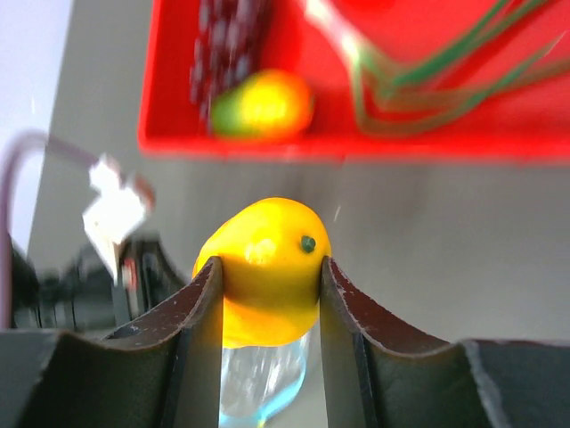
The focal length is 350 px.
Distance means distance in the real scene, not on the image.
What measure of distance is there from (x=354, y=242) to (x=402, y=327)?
25.8 cm

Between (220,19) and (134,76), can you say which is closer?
(220,19)

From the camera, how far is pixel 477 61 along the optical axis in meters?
0.28

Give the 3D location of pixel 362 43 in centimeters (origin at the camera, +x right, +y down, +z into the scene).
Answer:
(6.8, -15.2, 30.4)

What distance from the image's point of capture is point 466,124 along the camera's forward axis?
286 millimetres

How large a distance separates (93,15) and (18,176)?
1.135 ft

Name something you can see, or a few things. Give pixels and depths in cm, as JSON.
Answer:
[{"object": "green-orange fruit", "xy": [263, 104], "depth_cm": 32.1}, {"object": "orange-yellow mango", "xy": [264, 267], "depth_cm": 12.7}]

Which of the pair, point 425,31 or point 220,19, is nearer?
point 425,31

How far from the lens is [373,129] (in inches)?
12.67

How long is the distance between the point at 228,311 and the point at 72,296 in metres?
0.22

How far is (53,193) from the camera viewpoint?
1.982 ft

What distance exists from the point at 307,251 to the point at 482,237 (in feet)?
0.70

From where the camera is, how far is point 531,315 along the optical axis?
0.26m

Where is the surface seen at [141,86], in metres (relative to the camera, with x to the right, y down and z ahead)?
(-0.207, -0.188, 0.499)

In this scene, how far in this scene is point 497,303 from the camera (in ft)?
0.90

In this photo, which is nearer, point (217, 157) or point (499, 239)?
point (499, 239)

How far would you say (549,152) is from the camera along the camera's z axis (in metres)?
0.20

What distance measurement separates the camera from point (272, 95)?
317mm
